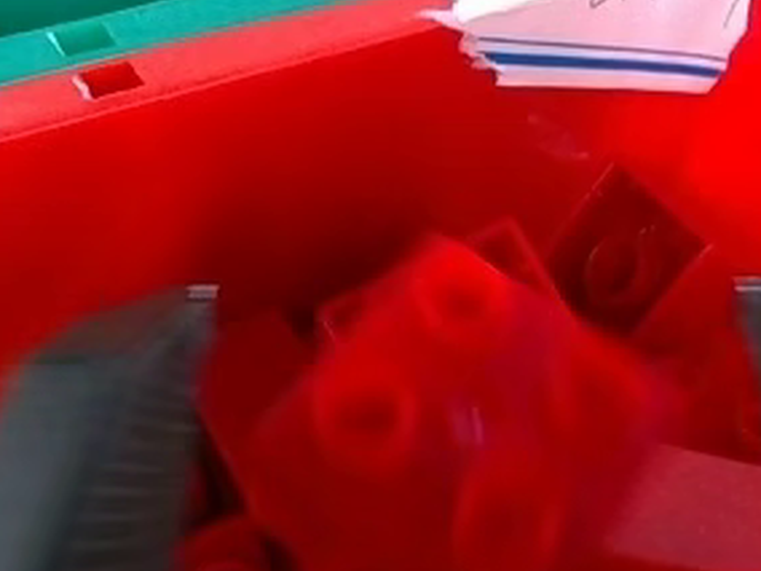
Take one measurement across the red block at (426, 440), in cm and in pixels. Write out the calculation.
Real span ≈ 3.8 cm
Opposite edges: (311, 363), (592, 551)
Span in pixels = √((592 - 311)² + (551 - 363)²) = 338 px
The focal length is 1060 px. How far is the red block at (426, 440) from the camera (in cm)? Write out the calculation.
Depth = focal length × real span / span in pixels = 1060 × 3.8 / 338 = 11.9 cm
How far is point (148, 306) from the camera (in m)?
0.099
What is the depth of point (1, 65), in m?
0.130
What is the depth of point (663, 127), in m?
0.189
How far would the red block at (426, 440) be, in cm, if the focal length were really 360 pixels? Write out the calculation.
Depth = focal length × real span / span in pixels = 360 × 3.8 / 338 = 4.0 cm
